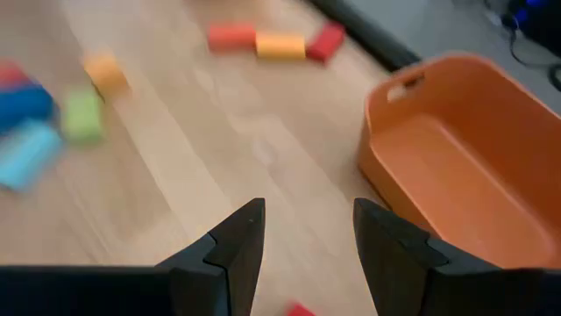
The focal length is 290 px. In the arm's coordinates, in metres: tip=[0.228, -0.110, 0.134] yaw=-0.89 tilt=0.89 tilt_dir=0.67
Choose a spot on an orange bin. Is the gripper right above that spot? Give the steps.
Orange bin: pixel (465, 158)
Where the gripper would land: (290, 271)
Error right in the picture: about 0.183 m
Error up in the picture: about 0.112 m
Picture right, in the arm's axes = (cos(yaw), sin(yaw)) = (cos(-0.89), sin(-0.89)) = (0.629, -0.777)
Picture up, in the arm's axes = (-sin(yaw), cos(yaw)) = (0.777, 0.629)
Move = error right * picture right + error up * picture up = 0.183 * (0.629, -0.777) + 0.112 * (0.777, 0.629) = (0.202, -0.072) m
Target = tip + move = (0.228, -0.110) + (0.202, -0.072) = (0.430, -0.182) m
Length of the move = sqrt(0.202^2 + (-0.072)^2) = 0.214 m
Lined up (within 0.02 m)? 0.214 >= 0.02, so no
